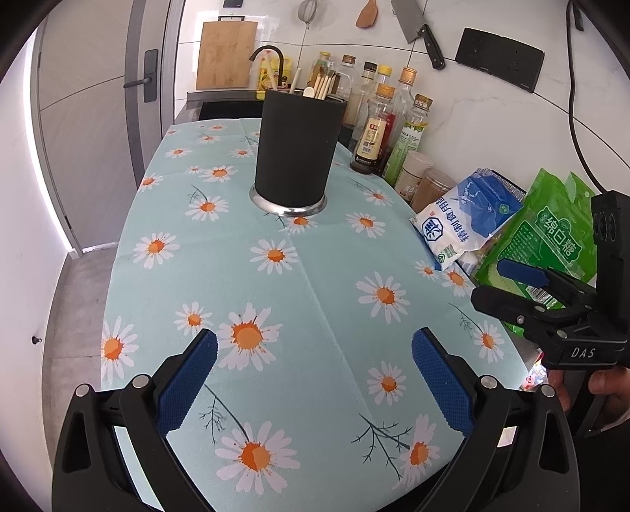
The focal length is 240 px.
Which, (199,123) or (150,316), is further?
(199,123)

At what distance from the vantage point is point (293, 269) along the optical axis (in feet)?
0.883

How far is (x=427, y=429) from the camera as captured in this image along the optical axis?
0.546ft

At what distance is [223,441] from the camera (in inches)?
5.36

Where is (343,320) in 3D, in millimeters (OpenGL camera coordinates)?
(27, -56, -236)

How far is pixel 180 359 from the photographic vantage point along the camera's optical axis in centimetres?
7.4

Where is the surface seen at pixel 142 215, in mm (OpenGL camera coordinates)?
(-250, 69, -279)

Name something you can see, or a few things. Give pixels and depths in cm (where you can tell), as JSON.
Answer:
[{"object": "salt bag", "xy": [469, 215], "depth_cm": 31.5}, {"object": "green sugar bag", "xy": [547, 240]}, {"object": "black utensil holder", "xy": [297, 152], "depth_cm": 27.4}, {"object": "counter", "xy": [315, 307], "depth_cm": 24.0}]

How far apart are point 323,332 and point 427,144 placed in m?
0.429

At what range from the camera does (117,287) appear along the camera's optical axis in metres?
0.198

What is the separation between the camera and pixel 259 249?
0.279m

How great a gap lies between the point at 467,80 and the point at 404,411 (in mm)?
517

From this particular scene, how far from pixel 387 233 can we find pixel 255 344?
0.819ft

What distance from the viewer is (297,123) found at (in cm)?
24.7

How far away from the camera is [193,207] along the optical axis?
1.016ft

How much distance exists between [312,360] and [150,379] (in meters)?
0.156

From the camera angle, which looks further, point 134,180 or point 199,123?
point 134,180

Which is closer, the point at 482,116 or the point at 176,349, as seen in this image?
the point at 176,349
